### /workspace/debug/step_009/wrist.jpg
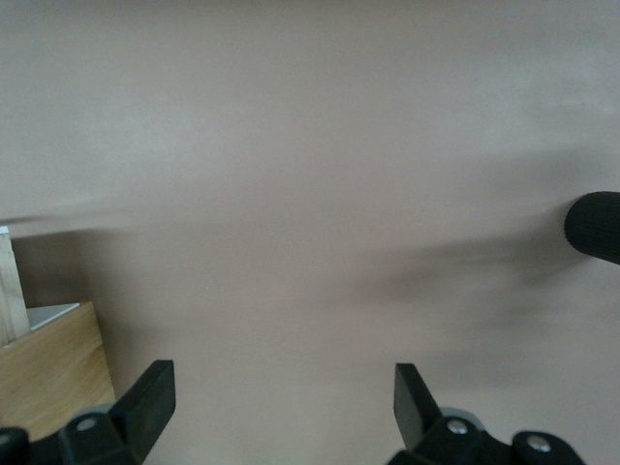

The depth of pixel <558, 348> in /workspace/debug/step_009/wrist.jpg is 0.589 m.
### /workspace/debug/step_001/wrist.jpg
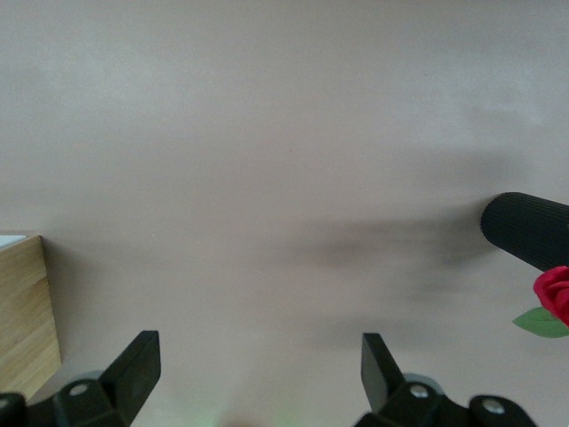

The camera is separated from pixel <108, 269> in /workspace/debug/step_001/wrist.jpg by 0.597 m.
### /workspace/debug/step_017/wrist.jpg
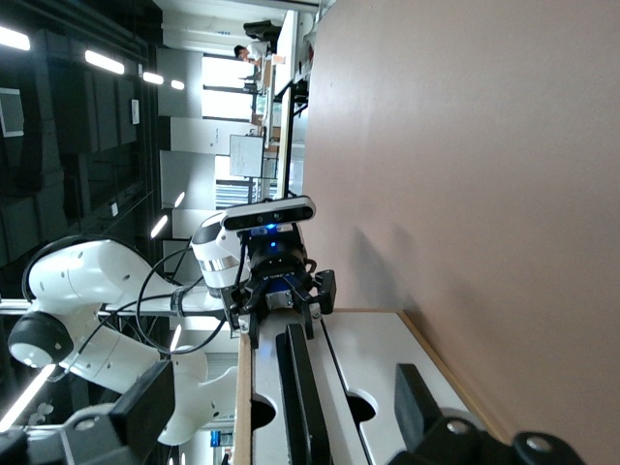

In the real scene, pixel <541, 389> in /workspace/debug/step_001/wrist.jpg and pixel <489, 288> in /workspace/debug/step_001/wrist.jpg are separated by 0.248 m, point to point.
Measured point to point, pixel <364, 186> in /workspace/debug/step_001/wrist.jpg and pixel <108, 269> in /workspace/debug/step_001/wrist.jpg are 0.462 m apart.
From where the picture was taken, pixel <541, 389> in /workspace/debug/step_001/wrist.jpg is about 0.656 m away.
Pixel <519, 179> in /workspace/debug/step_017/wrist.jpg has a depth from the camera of 0.285 m.
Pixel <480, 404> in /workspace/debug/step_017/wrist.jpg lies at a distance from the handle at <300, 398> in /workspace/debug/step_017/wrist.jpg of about 0.168 m.
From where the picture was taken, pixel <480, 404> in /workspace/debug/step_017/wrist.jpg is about 0.323 m away.
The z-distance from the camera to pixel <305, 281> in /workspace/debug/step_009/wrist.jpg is 0.587 m.
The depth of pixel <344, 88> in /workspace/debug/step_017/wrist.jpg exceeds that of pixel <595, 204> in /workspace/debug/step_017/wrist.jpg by 0.625 m.
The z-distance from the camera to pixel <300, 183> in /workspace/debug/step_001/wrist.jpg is 0.561 m.
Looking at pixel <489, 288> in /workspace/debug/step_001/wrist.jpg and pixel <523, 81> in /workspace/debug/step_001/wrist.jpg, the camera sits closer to pixel <523, 81> in /workspace/debug/step_001/wrist.jpg.
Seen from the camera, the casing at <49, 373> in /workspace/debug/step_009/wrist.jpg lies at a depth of 0.508 m.
